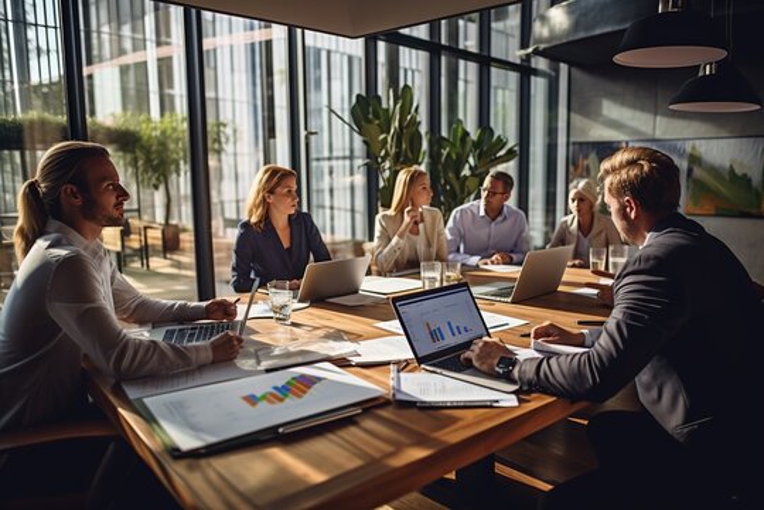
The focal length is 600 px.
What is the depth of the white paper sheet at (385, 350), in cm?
171.0
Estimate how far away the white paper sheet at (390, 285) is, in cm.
284.2
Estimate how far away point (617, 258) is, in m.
2.840
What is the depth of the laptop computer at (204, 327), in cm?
189.8
